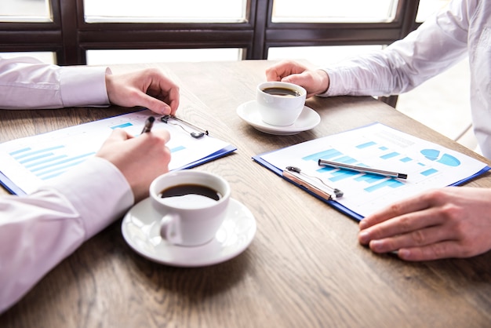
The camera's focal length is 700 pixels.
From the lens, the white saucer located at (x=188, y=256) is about 77.5 cm away.
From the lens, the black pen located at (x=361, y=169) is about 98.6 cm away.
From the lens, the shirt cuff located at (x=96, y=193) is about 81.3 cm away.
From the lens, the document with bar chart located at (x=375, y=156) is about 104.5 cm away.
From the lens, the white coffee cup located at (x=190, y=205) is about 80.5 cm away.
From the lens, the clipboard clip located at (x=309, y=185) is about 93.2 cm away.
